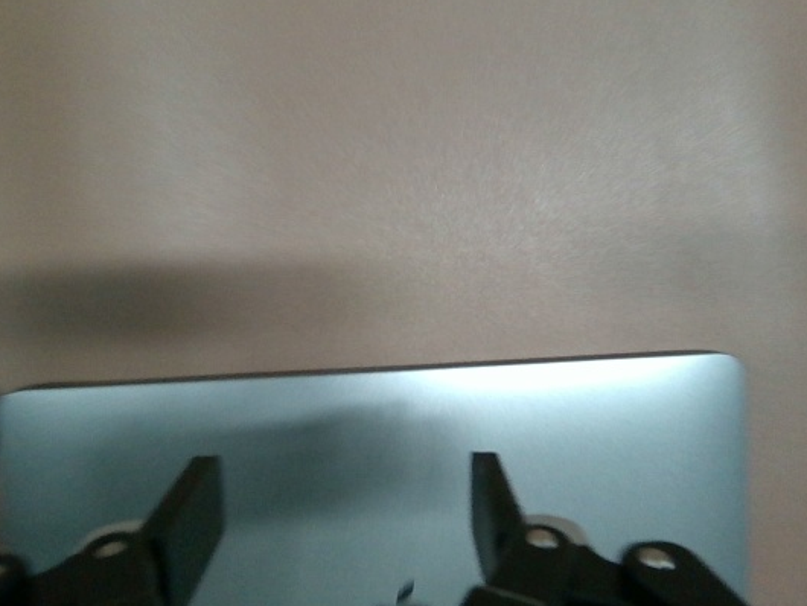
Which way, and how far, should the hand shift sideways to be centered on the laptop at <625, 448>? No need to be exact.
Looks like 11 centimeters right.
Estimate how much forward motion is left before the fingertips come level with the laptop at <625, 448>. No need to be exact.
About 8 centimeters.
